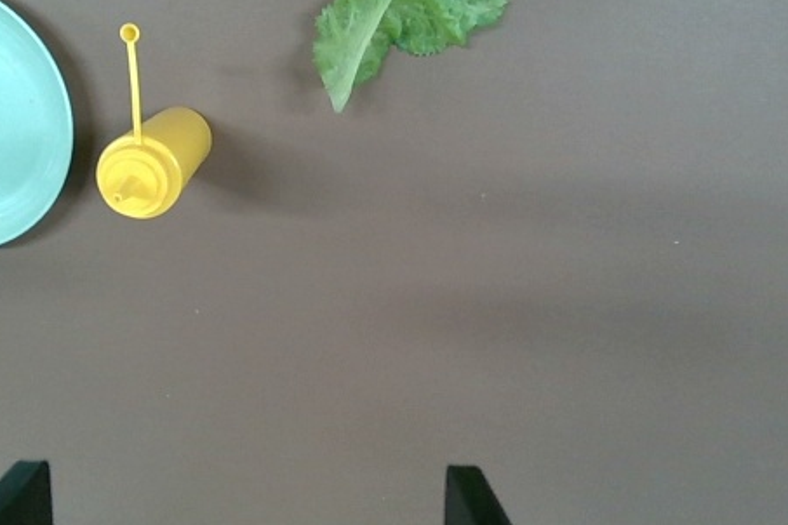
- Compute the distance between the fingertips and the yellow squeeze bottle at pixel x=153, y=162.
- 0.232 m away.
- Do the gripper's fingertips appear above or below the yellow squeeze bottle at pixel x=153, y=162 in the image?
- In the image, the gripper's fingertips are below the yellow squeeze bottle at pixel x=153, y=162.
